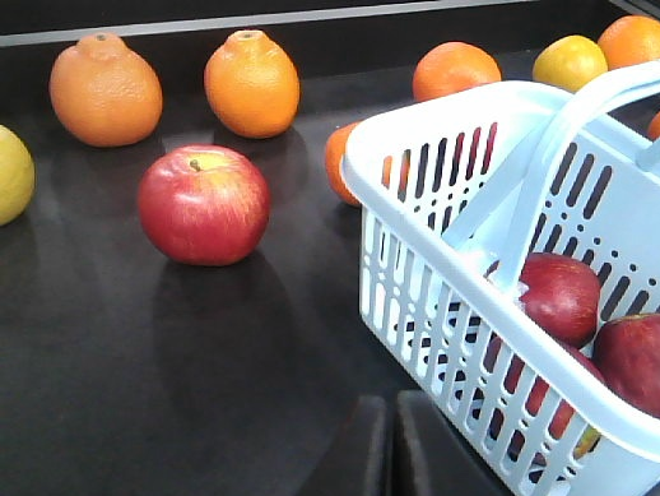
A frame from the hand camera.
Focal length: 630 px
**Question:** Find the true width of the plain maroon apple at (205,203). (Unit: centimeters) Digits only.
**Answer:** 9.3

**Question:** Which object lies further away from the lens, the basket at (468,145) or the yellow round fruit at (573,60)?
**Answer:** yellow round fruit

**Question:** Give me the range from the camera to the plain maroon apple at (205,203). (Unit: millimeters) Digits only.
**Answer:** 450

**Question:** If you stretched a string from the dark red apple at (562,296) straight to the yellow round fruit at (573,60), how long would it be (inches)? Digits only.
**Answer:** 16.0

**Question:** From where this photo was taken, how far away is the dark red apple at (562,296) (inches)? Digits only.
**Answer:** 16.7

